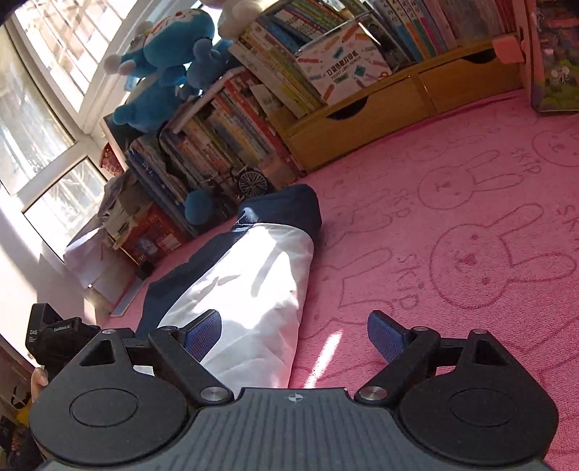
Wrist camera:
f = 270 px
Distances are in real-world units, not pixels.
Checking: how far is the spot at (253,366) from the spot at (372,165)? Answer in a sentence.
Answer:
The estimated distance from the spot at (372,165) to the spot at (253,366) is 11.7 in.
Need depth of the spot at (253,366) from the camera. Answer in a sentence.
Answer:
Looking through the camera, the spot at (253,366) is about 5.9 in away.
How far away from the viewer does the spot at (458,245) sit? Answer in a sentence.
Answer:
By my estimate, the spot at (458,245) is 6.8 in from the camera.
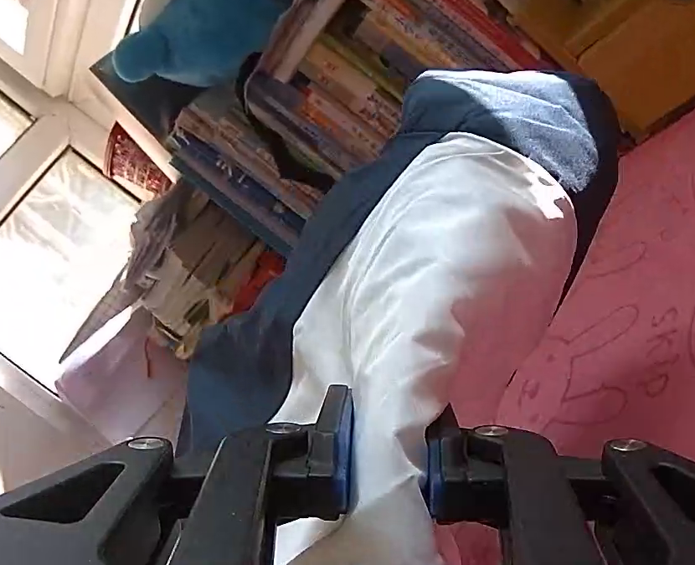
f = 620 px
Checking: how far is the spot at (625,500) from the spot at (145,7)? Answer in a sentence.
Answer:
The estimated distance from the spot at (145,7) to the spot at (625,500) is 22.9 in.
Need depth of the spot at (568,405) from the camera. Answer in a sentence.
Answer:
Looking through the camera, the spot at (568,405) is about 12.2 in away.
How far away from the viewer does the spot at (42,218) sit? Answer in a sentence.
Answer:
By my estimate, the spot at (42,218) is 36.8 in from the camera.
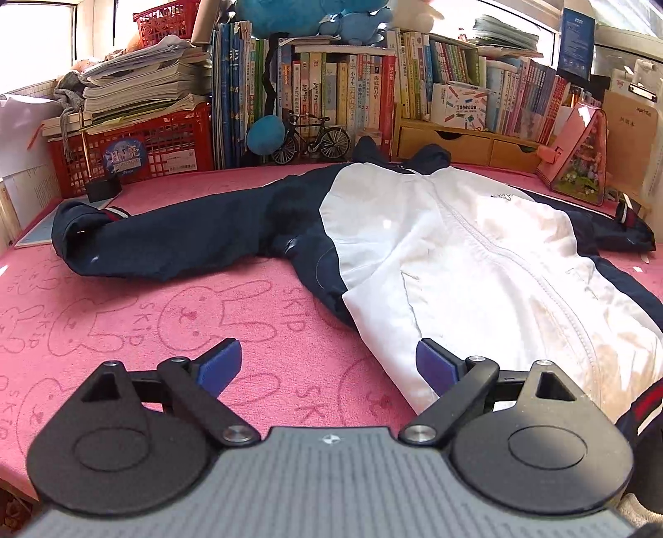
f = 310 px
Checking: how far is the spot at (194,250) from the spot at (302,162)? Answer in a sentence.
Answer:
The estimated distance from the spot at (302,162) to the spot at (194,250) is 14.5 in.
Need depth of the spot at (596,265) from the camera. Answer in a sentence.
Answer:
Looking through the camera, the spot at (596,265) is about 11.8 in away.
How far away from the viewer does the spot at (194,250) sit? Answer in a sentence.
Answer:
By my estimate, the spot at (194,250) is 11.2 in from the camera.
